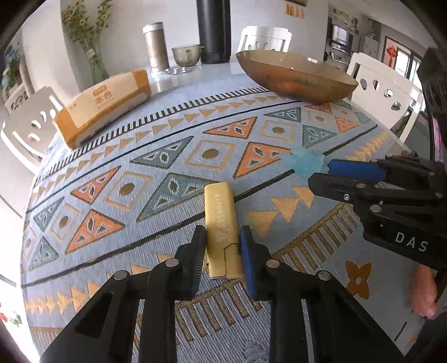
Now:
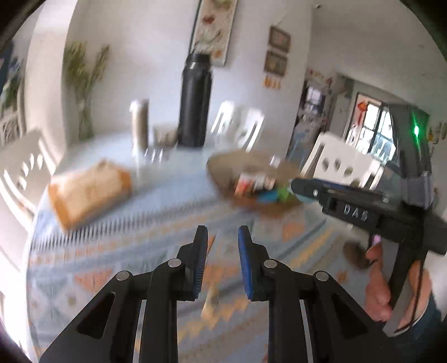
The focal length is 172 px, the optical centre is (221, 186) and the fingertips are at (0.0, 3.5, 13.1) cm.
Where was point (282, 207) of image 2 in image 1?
[330, 99]
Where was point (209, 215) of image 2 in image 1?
[245, 102]
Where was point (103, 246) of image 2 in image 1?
[111, 149]
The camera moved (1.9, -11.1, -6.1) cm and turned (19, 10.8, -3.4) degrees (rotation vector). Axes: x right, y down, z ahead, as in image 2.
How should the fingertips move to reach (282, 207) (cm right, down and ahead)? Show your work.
Match in image 1: (330, 99)
Lens distortion: too large to triangulate
Estimated depth ≈ 33.6 cm
Right of the camera ≈ 12.6 cm
Down from the camera ≈ 4.4 cm
Offset = (right, down, depth) − fingertips = (12.6, 4.4, 33.6) − (0.0, 3.5, 13.1) = (12.6, 0.9, 20.5) cm
Between the fingers? no
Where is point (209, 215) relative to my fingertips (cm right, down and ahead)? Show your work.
Match in image 1: (245, 102)
Lens distortion: too large to triangulate
Estimated depth ≈ 37.0 cm
Right of the camera = (x − centre x) × depth / focal length = (209 − 221) × 37.0 / 172 = -2.6 cm
Down from the camera = (y − centre y) × depth / focal length = (215 − 186) × 37.0 / 172 = 6.2 cm
Offset = (right, down, depth) − fingertips = (-2.6, 6.2, 37.0) − (0.0, 3.5, 13.1) = (-2.6, 2.7, 23.9) cm
Between the fingers? no
